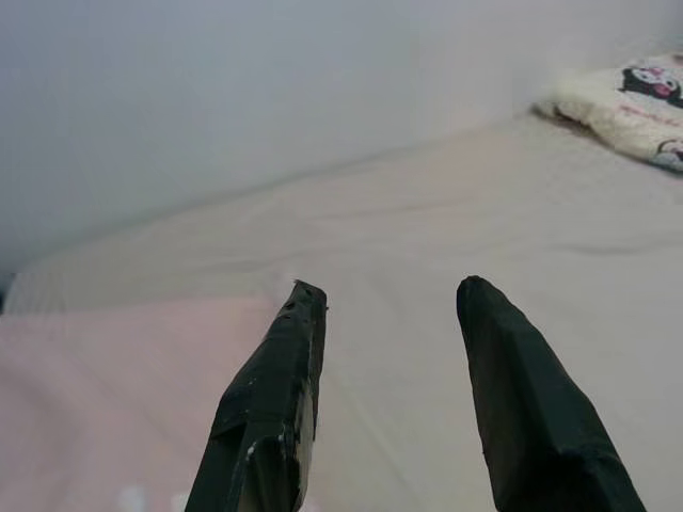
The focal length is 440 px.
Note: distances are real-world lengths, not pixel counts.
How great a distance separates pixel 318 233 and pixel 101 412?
1.602 feet

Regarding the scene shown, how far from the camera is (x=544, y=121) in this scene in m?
1.123

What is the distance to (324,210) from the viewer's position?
0.826 meters

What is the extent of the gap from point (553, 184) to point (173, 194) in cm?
75.5

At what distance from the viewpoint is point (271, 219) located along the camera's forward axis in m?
0.809

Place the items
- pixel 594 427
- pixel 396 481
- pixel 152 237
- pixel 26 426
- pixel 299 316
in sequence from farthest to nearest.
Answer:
pixel 152 237
pixel 396 481
pixel 26 426
pixel 299 316
pixel 594 427

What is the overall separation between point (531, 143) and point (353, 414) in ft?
2.658

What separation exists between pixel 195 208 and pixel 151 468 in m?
0.587

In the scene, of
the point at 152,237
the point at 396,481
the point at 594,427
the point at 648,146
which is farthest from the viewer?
the point at 648,146

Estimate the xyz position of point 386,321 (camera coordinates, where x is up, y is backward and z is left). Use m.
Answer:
(-0.096, -0.610, -0.056)

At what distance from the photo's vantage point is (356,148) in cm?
93.6

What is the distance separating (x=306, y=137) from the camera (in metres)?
0.867

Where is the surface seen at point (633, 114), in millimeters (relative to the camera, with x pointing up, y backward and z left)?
(313, -984, -649)

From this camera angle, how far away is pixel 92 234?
0.790 m

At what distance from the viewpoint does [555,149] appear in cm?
100.4

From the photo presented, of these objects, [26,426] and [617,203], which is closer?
[26,426]

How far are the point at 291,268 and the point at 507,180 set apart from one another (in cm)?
49.8

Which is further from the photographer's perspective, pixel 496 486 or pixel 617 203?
pixel 617 203

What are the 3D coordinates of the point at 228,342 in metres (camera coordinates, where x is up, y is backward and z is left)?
(-0.095, -0.462, 0.125)

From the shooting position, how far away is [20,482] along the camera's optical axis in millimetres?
287

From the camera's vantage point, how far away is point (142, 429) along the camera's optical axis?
1.126 ft

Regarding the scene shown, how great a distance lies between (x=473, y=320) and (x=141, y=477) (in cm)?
32.0

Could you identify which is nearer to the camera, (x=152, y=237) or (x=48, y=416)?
(x=48, y=416)
